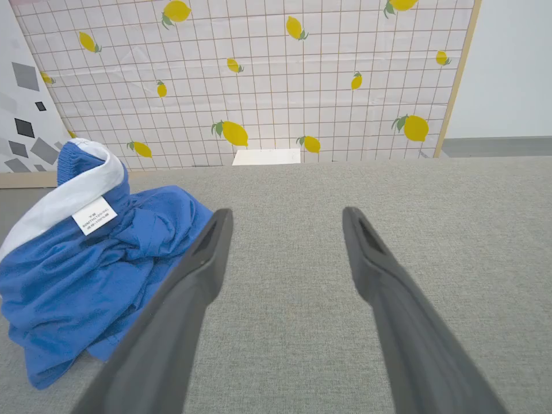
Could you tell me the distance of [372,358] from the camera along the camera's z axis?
0.202 metres

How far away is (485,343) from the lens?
202 mm

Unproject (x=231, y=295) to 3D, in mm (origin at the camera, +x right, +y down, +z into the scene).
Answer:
(-39, 78, 250)

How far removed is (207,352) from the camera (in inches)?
8.46

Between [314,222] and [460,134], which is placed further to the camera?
[460,134]

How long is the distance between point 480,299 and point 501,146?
116.5 cm

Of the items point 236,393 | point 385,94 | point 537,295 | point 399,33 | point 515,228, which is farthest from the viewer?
point 385,94

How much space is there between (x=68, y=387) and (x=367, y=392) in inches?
8.48

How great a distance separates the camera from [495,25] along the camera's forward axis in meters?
0.826

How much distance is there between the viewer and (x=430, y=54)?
2.429ft

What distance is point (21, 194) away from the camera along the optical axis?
1087mm

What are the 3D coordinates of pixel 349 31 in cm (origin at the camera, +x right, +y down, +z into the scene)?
(19.6, -46.5, 71.7)

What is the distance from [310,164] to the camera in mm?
444

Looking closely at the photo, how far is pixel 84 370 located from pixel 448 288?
300mm

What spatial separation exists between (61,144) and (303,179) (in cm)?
98.2

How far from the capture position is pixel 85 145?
0.235 meters

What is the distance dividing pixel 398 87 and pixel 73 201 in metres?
0.851

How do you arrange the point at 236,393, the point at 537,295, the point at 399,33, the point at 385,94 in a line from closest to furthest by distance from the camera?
the point at 236,393 < the point at 537,295 < the point at 399,33 < the point at 385,94

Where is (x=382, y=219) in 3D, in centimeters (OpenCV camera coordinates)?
(11.7, 1.4, 31.0)

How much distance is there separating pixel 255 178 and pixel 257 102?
0.517 meters

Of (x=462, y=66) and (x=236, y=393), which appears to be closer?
(x=236, y=393)

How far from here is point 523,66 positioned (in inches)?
35.23

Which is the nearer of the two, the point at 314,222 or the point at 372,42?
the point at 314,222
